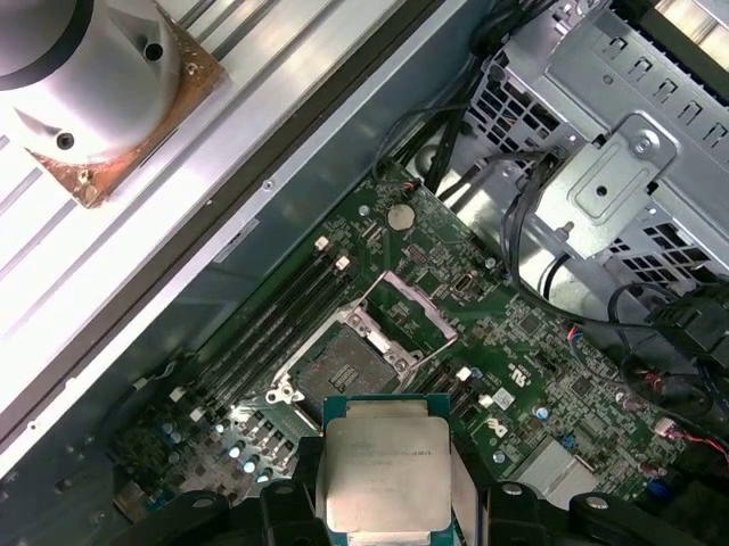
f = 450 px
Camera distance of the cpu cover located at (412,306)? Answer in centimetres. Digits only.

33.3

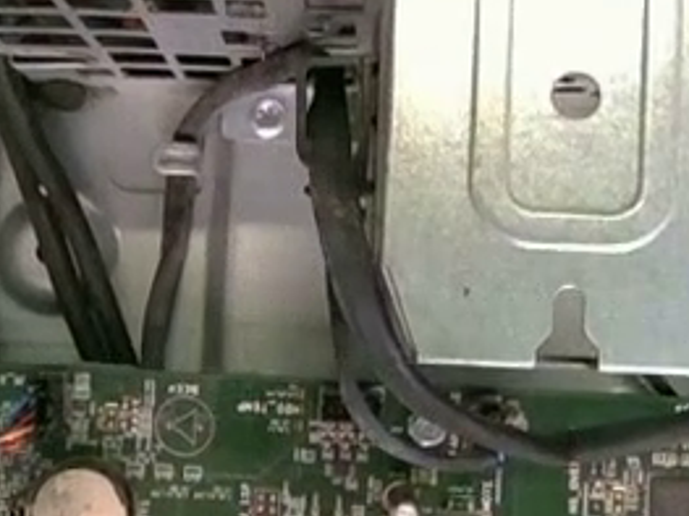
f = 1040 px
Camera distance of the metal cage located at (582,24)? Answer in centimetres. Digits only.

13.8

